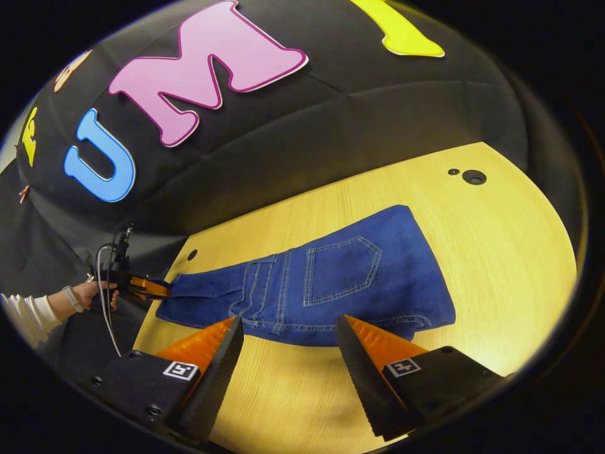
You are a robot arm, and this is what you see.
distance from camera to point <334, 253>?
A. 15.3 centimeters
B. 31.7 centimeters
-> B. 31.7 centimeters
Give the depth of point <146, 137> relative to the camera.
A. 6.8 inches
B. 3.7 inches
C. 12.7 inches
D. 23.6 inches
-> C. 12.7 inches
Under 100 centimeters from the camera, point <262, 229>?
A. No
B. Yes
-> B. Yes
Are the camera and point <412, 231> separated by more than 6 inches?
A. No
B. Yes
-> B. Yes
